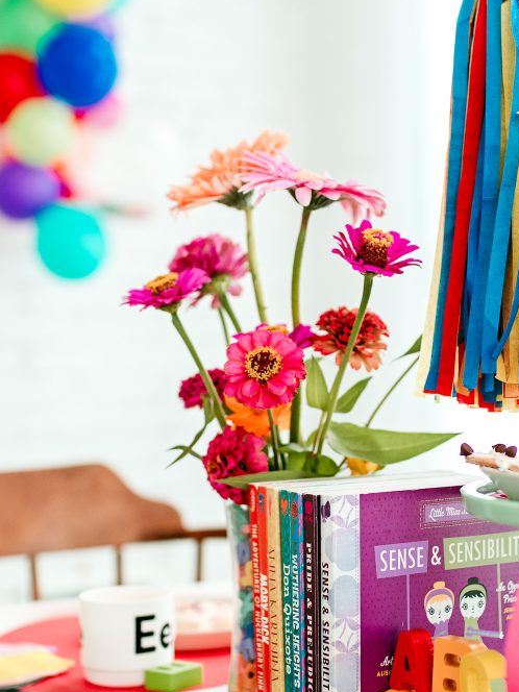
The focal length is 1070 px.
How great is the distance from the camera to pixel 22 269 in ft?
9.06

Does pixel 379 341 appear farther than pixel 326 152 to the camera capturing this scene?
No

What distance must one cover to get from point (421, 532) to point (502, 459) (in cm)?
12

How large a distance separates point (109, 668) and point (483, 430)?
1.28 meters

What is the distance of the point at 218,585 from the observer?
1540mm

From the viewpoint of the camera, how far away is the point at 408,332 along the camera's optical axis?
251 centimetres

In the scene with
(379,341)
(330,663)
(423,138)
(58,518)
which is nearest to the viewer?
(330,663)

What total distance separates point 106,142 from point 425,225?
35.6 inches

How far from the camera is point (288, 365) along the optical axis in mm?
870

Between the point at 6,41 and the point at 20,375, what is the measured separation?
2.72 ft

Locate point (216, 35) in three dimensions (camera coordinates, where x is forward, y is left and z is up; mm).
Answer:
(3028, 120, 869)

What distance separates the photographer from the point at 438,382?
0.91 m

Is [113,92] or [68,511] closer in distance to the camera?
[68,511]

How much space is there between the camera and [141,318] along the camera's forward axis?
2.87m

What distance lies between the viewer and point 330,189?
914mm

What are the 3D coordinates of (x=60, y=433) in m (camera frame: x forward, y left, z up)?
(2.81, 0.52, -0.23)

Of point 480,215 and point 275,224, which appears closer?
point 480,215

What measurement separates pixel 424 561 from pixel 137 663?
0.34 meters

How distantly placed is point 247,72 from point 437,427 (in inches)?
49.4

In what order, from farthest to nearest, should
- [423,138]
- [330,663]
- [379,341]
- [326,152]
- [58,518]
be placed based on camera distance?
[326,152] → [423,138] → [58,518] → [379,341] → [330,663]

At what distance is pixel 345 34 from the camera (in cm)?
289

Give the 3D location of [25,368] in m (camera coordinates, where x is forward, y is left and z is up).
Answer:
(2.77, 0.60, -0.06)

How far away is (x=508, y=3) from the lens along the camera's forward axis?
89 centimetres
